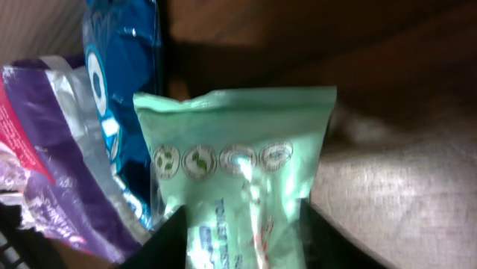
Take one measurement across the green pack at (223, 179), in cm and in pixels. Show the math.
Real size ≈ 6.3 cm
Opposite edges: (152, 181), (314, 177)
Size in pixels = sqrt((314 - 152)^2 + (181 - 177)^2) = 162 px
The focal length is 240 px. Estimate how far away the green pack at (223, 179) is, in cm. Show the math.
Distance from the camera = focal length * real size / size in pixels = 240 * 6.3 / 162 = 9.3 cm
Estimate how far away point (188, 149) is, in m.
0.090
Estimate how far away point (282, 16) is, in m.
0.092
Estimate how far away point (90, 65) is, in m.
0.118
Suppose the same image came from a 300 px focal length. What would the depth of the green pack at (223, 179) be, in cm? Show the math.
Distance from the camera = focal length * real size / size in pixels = 300 * 6.3 / 162 = 11.7 cm
